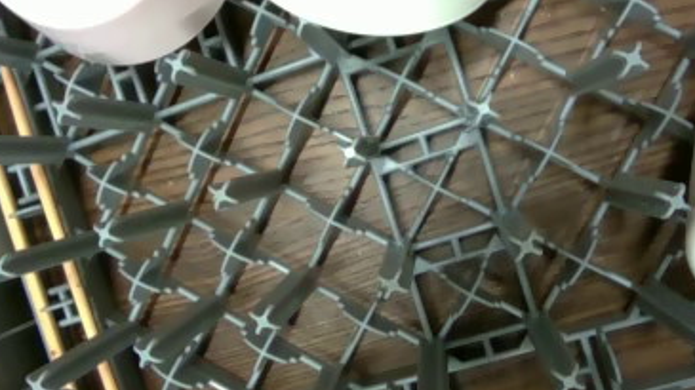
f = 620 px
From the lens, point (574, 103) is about 30.6 centimetres away.
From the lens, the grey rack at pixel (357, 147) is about 30.5 centimetres away.
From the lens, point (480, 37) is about 29.7 centimetres away.
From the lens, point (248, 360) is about 34.1 centimetres away.
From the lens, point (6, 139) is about 27.9 centimetres away.
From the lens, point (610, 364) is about 29.6 centimetres away.
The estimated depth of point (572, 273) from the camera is 30.1 centimetres.
